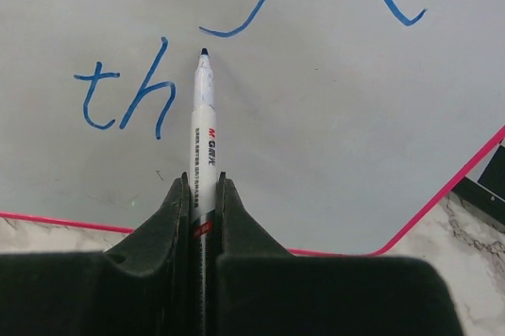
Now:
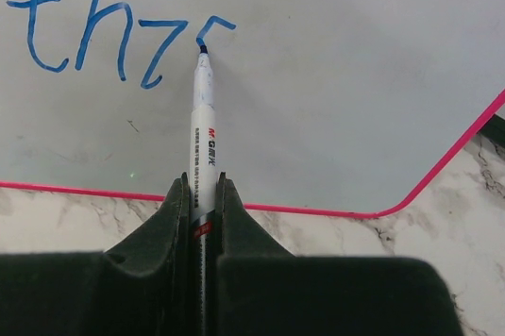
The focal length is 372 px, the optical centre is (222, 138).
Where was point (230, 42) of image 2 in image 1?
[251, 114]
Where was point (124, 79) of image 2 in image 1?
[159, 138]
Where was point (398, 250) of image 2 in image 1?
hidden
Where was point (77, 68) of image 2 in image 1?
[121, 127]
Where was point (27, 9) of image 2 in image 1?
[89, 82]
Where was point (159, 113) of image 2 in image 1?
[184, 166]
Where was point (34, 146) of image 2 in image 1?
[67, 188]
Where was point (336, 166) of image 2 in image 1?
[328, 214]
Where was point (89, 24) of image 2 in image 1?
[138, 95]
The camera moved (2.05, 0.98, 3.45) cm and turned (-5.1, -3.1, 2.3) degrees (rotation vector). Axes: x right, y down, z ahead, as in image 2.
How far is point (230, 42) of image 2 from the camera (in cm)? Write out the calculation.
In image 1: (251, 114)
Lens distortion: small
Without the rotation = (251, 114) rotated by (5.1, 3.1, -2.3) degrees = (270, 79)
Parallax in x = 270 - 230 = 40 px
Pixels from centre = 270 - 222 = 48 px
Depth = (focal length * move right - pixels from centre * move ahead) / parallax = (372 * 2.05 - 48 * 3.45) / 40 = (762.6 - 165.6) / 40 = 597 / 40 = 14.9 cm
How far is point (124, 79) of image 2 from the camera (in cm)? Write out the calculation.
In image 1: (159, 138)
Lens distortion: small
Without the rotation = (159, 138) rotated by (5.1, 3.1, -2.3) degrees = (179, 107)
Parallax in x = 179 - 124 = 55 px
Pixels from centre = 179 - 222 = -43 px
Depth = (focal length * move right - pixels from centre * move ahead) / parallax = (372 * 2.05 - (-43) * 3.45) / 55 = (762.6 - (-148.35)) / 55 = 910.95 / 55 = 16.6 cm
